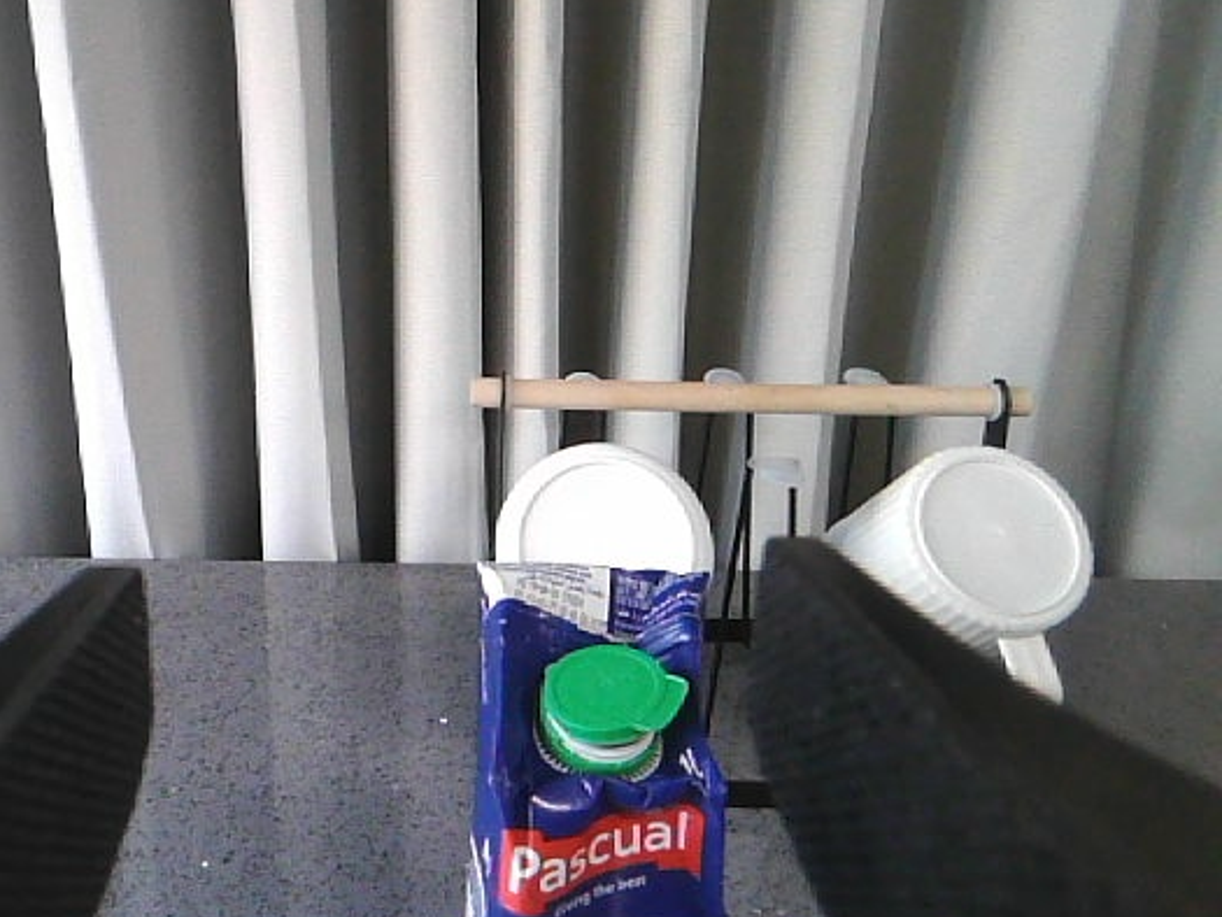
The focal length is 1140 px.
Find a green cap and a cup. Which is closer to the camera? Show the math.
Green cap: pixel (608, 697), depth ≈ 27.8 cm
Cup: pixel (976, 538), depth ≈ 44.8 cm
Depths: 27.8 < 44.8
Closer to the camera: green cap
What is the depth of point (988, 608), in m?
0.435
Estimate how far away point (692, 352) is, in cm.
65.2
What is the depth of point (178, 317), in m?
0.673
